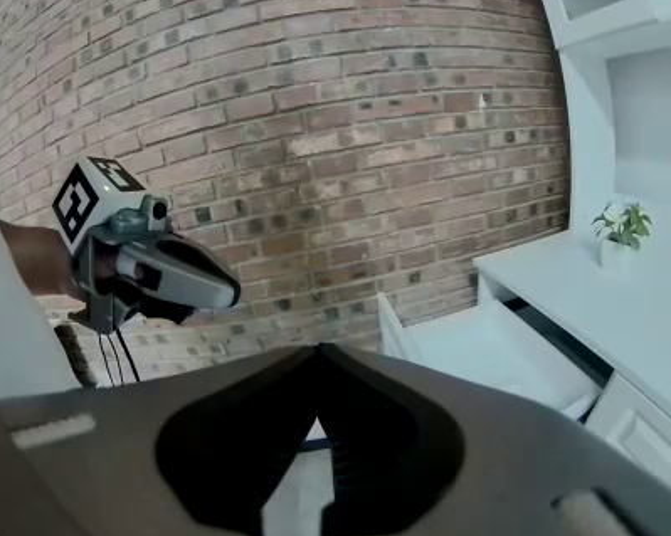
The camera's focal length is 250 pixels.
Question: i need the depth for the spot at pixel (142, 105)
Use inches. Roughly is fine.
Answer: 18

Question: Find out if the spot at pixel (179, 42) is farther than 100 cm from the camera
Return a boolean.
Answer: False

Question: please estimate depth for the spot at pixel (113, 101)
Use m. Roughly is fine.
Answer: 0.43

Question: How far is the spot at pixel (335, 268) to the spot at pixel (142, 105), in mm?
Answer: 669

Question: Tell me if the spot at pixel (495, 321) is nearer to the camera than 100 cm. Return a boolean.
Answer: True

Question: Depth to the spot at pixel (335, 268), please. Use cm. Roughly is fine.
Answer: 69

